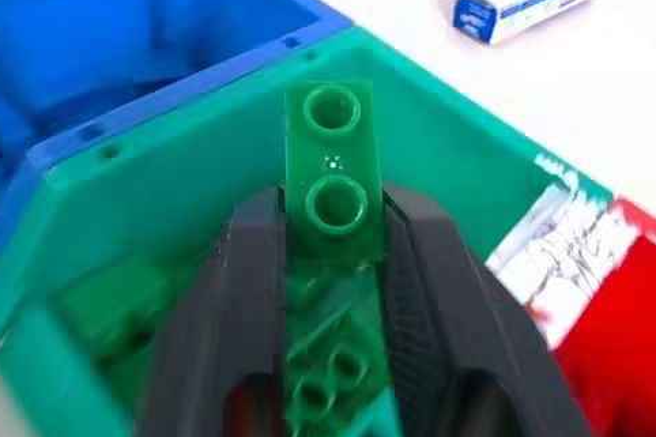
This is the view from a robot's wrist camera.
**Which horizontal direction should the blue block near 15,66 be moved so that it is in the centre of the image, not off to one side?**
right

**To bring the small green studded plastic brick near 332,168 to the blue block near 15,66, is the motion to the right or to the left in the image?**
left

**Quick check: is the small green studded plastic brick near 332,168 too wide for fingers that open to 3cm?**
no

